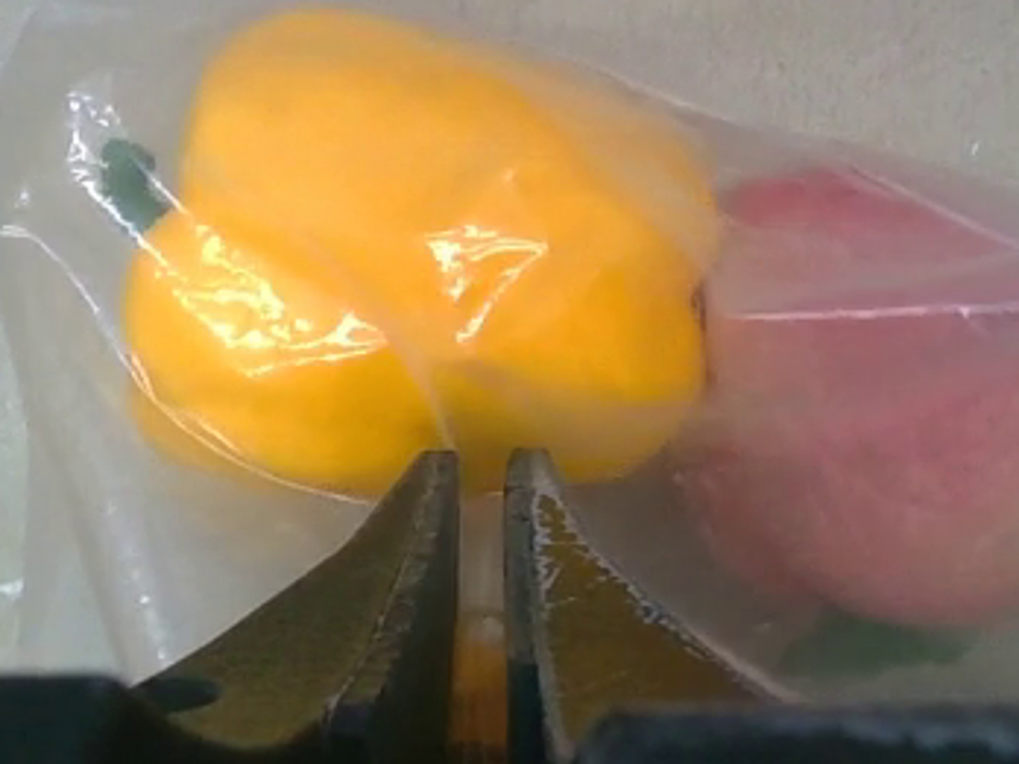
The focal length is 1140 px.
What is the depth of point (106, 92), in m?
0.209
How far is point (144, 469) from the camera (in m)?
0.203
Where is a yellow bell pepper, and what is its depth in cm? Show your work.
Position in the image: (428, 241)
Edge pixels: (168, 213), (697, 329)
Span in the image = sqrt((697 - 168)^2 + (329 - 213)^2) = 542 px
True span ≈ 7.3 cm
Depth = focal length * true span / span in the image = 1140 * 7.3 / 542 = 15.4 cm
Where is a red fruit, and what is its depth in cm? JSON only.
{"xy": [903, 461], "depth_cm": 17.3}
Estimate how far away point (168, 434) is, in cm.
15.7
